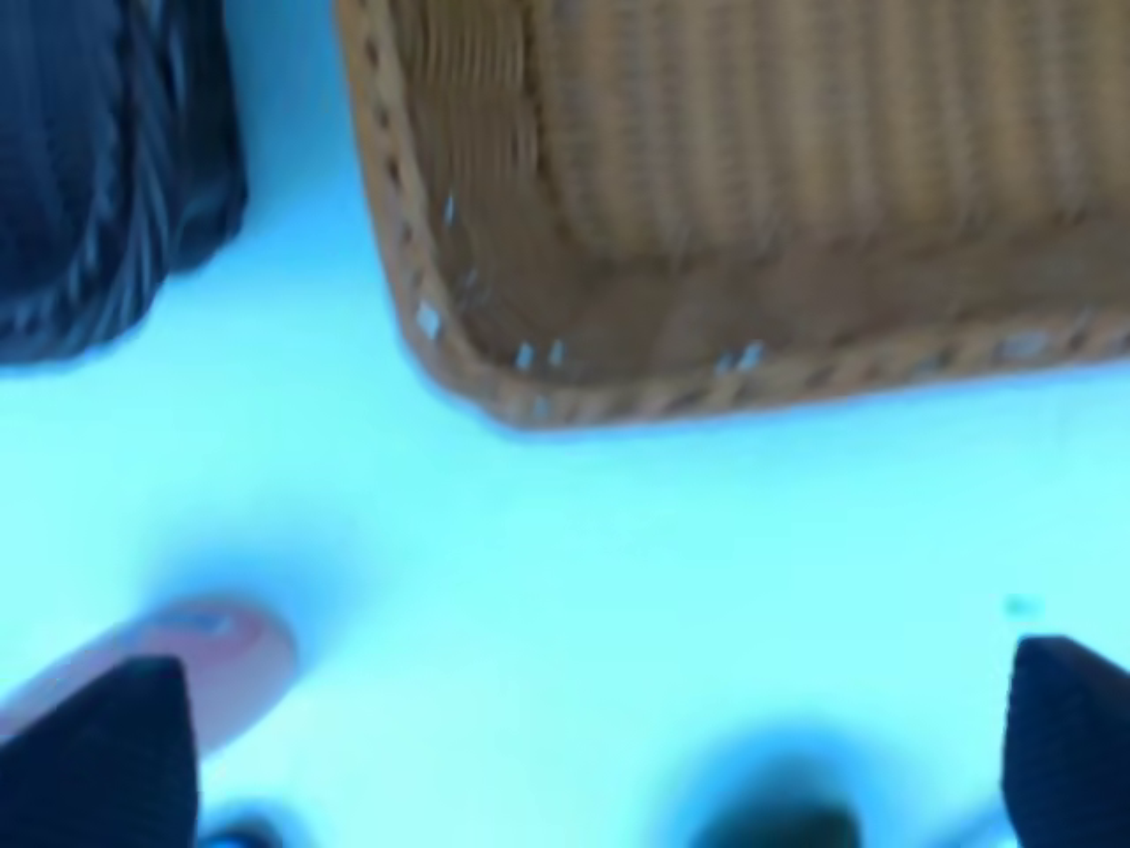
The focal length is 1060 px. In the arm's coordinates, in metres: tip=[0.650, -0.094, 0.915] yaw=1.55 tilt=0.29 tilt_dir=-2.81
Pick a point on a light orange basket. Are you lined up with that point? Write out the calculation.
Light orange basket: at (654, 207)
Where the gripper would land: (645, 456)
Error right in the image ≈ 0.003 m
Error up in the image ≈ 0.070 m
Image right, in the arm's axes = (cos(yaw), sin(yaw)) = (cos(1.55), sin(1.55)) = (0.021, 1.000)
Image up, in the arm's axes = (-sin(yaw), cos(yaw)) = (-1.000, 0.021)
Move = error right × image right + error up × image up = 0.003 × (0.021, 1.000) + 0.070 × (-1.000, 0.021) = (-0.070, 0.004) m
New position = tip + move = (0.650, -0.094) + (-0.070, 0.004) = (0.580, -0.090) m
Length of the move = √((-0.070)² + 0.004²) = 0.070 m
Lined up (within 0.02 m)? 0.070 ≥ 0.02, so no
